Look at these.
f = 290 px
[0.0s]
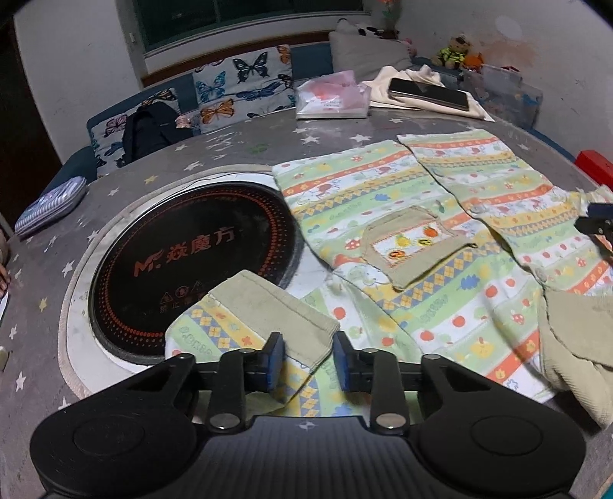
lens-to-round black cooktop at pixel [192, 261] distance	24.6 centimetres
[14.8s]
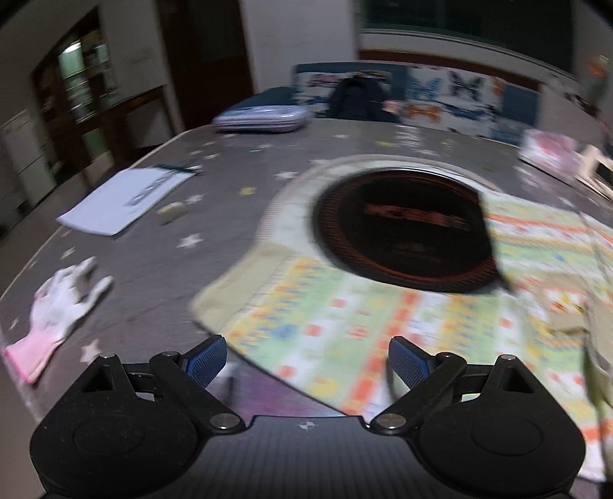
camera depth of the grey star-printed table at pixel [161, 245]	28.9 centimetres
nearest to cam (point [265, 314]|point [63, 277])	point [265, 314]
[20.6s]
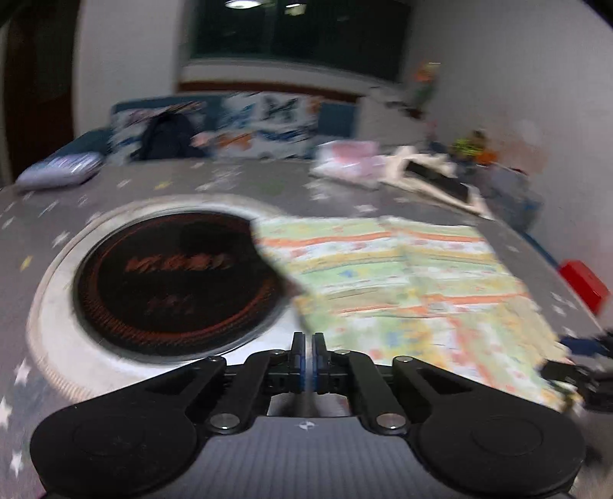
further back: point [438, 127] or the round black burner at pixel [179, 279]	point [438, 127]
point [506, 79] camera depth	121.7 centimetres
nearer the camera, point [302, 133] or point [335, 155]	point [335, 155]
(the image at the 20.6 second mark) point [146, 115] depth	132.7 centimetres
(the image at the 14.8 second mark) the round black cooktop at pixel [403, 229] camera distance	27.2 centimetres
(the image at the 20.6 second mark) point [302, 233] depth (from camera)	32.7 centimetres
